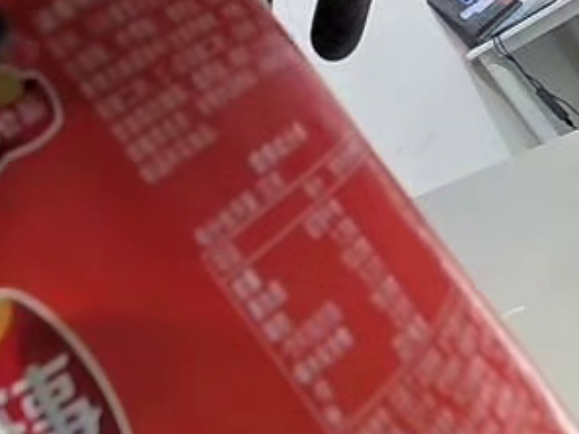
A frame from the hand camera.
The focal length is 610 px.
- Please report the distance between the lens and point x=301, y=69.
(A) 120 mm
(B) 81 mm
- B
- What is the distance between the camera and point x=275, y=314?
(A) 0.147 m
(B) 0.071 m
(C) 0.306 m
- B
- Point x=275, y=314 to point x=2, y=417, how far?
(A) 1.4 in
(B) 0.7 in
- A
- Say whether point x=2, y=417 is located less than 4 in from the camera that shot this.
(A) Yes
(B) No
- A
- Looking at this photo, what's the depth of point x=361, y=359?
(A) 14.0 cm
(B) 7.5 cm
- B
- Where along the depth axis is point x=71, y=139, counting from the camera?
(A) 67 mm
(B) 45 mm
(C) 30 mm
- A
